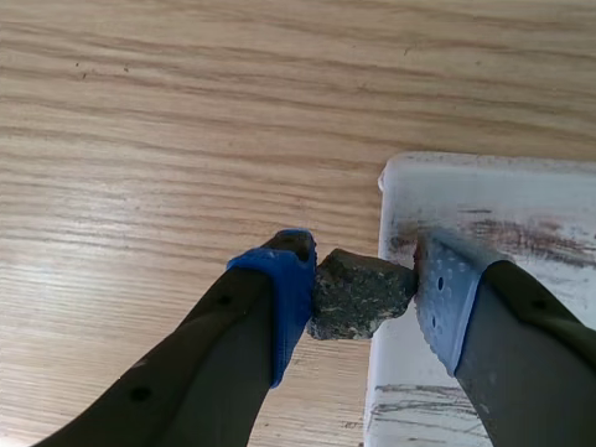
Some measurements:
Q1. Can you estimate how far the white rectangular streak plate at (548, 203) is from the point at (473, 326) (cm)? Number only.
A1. 3.2

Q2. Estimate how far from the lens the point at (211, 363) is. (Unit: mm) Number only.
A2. 85

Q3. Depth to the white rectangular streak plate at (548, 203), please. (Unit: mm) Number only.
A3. 107

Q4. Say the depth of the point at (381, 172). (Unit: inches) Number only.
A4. 5.0

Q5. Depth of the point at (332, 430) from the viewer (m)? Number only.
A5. 0.168

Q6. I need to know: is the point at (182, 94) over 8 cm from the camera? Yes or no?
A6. Yes.

